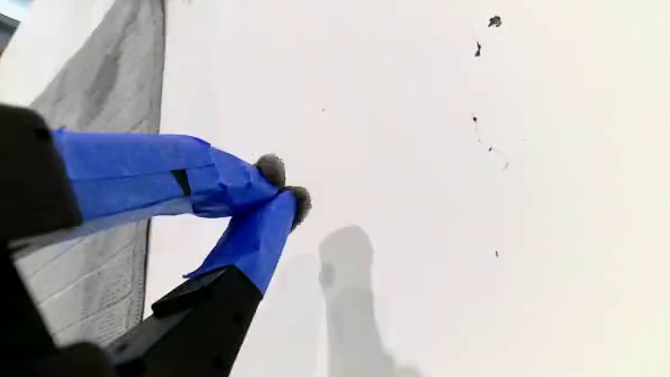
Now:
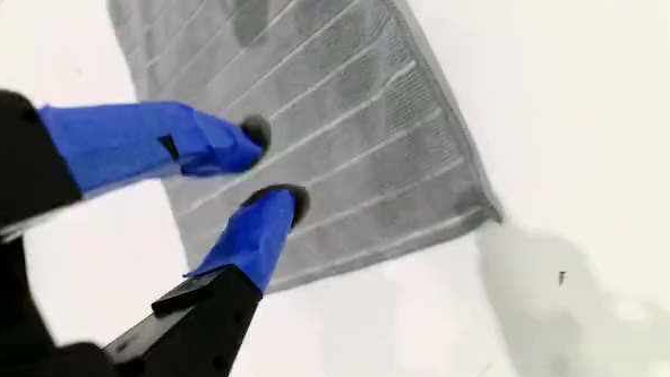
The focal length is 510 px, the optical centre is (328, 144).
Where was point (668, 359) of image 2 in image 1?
out of view
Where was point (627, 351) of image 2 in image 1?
out of view
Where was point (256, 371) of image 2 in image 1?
out of view
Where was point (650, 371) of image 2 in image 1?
out of view
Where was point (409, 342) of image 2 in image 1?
out of view
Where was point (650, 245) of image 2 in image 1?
out of view
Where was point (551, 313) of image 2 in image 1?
out of view
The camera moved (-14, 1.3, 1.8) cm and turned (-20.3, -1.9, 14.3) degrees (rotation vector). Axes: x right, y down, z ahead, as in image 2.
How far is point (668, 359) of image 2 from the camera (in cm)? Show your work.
In image 1: out of view, so can't triangulate
Depth by eye ≈ 18.2 cm
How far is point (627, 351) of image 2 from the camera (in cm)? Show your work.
In image 1: out of view, so can't triangulate
Depth by eye ≈ 19.2 cm
